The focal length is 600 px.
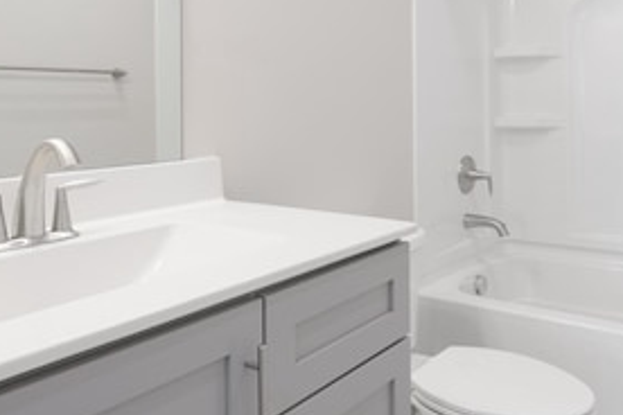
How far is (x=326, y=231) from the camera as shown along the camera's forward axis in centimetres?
115

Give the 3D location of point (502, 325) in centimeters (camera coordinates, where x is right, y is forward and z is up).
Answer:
(66, 205, -39)

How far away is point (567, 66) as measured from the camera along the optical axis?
2539 millimetres

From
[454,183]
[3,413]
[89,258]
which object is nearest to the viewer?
[3,413]

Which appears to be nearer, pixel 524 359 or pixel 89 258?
pixel 89 258

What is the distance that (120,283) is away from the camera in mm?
1190

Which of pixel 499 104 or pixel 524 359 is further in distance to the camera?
pixel 499 104

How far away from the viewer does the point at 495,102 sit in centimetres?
273

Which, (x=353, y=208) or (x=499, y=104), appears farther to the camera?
(x=499, y=104)

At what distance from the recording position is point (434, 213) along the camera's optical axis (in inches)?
93.3

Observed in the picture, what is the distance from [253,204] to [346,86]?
1.88 feet

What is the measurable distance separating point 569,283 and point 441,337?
0.77m

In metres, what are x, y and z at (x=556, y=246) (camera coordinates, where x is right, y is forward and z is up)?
(1.13, 2.68, -0.18)

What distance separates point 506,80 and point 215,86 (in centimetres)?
169

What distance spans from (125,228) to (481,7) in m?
1.96

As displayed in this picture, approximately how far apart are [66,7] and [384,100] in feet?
3.58

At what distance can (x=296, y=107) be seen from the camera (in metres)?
1.75

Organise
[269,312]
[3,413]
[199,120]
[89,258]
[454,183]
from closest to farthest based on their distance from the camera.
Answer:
[3,413] → [269,312] → [89,258] → [199,120] → [454,183]

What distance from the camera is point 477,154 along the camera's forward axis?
104 inches

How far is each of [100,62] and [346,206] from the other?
0.89 meters

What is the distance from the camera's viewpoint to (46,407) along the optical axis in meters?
0.70

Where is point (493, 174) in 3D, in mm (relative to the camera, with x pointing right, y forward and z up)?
(859, 2737, 156)

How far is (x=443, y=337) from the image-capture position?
2.21 m
